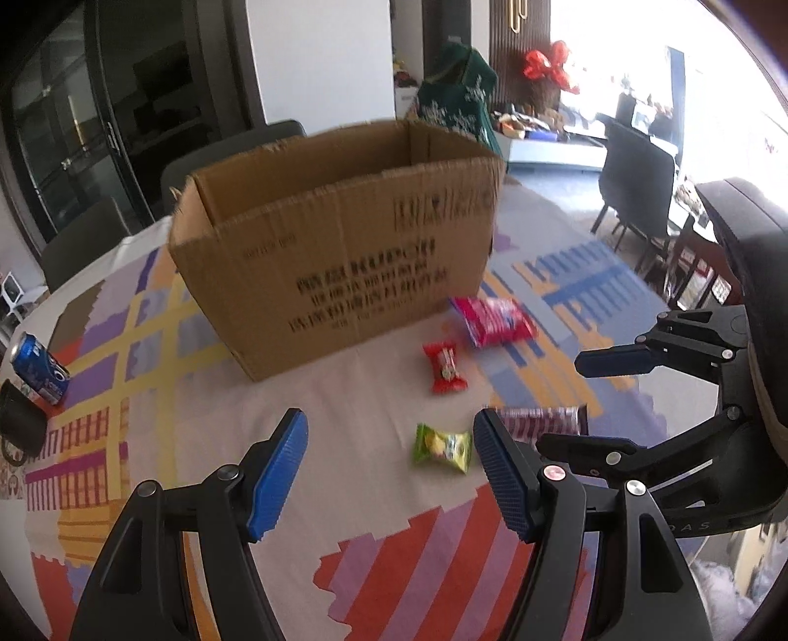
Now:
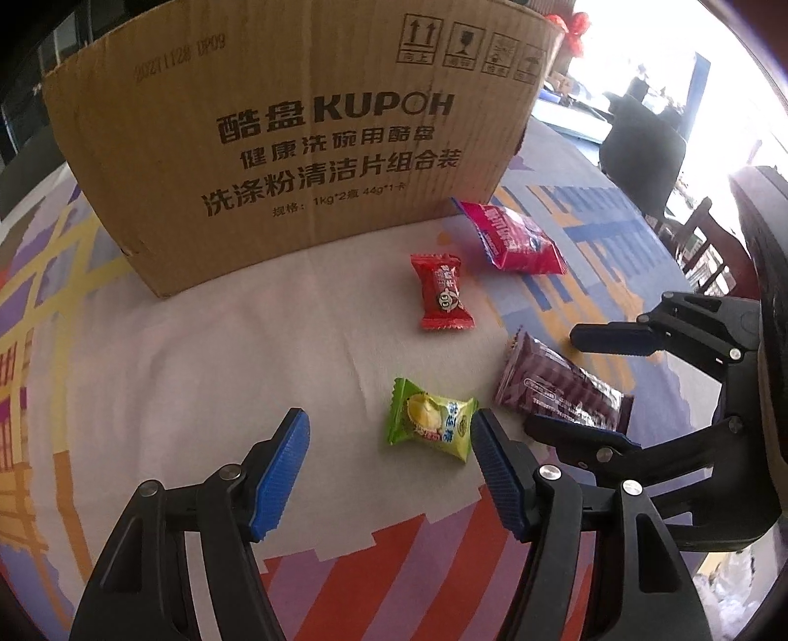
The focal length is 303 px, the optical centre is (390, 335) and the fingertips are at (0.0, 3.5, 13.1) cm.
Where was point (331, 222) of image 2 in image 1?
[369, 327]
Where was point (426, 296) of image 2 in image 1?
[435, 370]
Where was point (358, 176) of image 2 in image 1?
[383, 299]
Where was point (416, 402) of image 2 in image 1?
[430, 436]
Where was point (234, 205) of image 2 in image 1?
[308, 325]
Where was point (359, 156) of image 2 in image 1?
[382, 288]
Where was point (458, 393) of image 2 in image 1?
[458, 430]
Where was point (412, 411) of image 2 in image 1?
[427, 441]
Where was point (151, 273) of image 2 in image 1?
[250, 366]
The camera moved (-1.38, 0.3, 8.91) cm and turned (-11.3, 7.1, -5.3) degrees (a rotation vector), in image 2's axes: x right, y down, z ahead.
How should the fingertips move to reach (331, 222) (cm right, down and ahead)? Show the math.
In image 1: (369, 327)
Lens distortion: too large to triangulate
Depth ≈ 15.6 cm
Right of the camera ≈ -3.2 cm
Down from the camera ≈ -6.2 cm
From the fingertips = (right, down, depth) - fingertips = (-3.2, -6.2, 15.6) - (0.0, 3.5, 13.1) = (-3.2, -9.7, 2.5) cm
Between the fingers? no
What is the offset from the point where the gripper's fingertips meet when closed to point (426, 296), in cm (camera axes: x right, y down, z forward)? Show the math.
In image 1: (435, 370)
Lens distortion: small
With the camera's turn undone = (435, 370) rotated by (11.3, -7.1, 5.3) degrees = (396, 312)
Shift in x = 396 - 426 = -30 px
Pixels from centre = 396 - 390 = 6 px
Depth = (focal length × move right - pixels from centre × move ahead) / shift = (303 × (-1.38) - 6 × 8.91) / (-30) = (-418.14 - 53.46) / (-30) = -471.6 / (-30) = 15.7 cm
Right of the camera = (x - centre x) × depth / focal length = (426 - 390) × 15.7 / 303 = 1.9 cm
Down from the camera = (y - centre y) × depth / focal length = (296 - 335) × 15.7 / 303 = -2.0 cm
From the fingertips = (right, down, depth) - fingertips = (1.9, -2.0, 15.7) - (0.0, 3.5, 13.1) = (1.9, -5.5, 2.6) cm
Between the fingers? no
